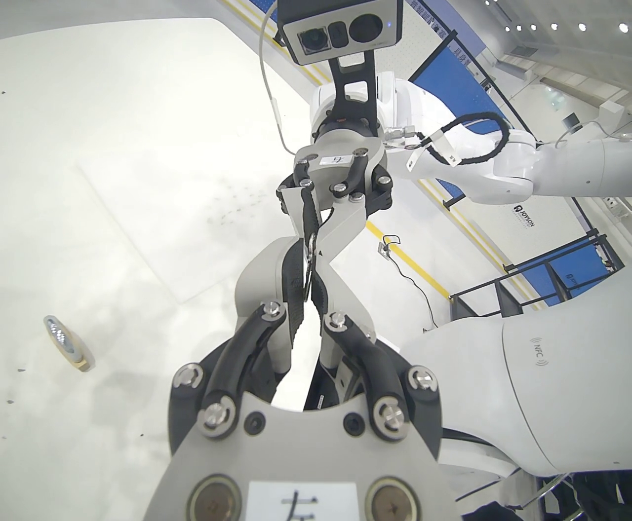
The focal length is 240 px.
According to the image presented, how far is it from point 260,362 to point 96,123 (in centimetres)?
37.6

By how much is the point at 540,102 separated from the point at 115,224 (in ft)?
16.593

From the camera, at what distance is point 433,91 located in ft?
8.130

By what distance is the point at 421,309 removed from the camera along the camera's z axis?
1.826 metres

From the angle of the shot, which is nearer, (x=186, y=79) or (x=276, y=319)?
(x=276, y=319)

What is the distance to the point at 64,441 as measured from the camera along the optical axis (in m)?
0.161

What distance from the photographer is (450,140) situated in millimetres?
208

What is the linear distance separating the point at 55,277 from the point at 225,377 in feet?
0.792

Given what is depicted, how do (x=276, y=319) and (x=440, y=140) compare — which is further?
(x=440, y=140)

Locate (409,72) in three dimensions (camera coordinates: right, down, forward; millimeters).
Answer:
(1109, -2047, 2437)

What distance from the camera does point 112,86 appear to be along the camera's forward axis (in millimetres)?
310

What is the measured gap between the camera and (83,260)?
216 mm

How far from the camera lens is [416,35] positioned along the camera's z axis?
2.194 meters

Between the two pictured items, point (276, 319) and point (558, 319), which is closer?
point (276, 319)

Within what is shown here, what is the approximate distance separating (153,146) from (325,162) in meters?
0.273

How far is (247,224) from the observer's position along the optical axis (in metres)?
0.351

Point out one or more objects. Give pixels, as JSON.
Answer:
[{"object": "small key", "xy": [311, 254]}]

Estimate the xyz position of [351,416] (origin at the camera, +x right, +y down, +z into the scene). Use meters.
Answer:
(0.012, 0.041, 0.062)
